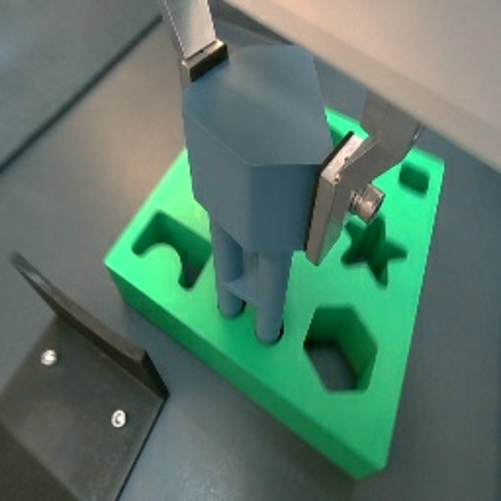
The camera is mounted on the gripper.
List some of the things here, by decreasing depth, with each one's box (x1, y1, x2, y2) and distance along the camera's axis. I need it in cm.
black metal bracket: [0, 254, 168, 499], 23.5 cm
green shape sorting block: [106, 151, 444, 478], 23.0 cm

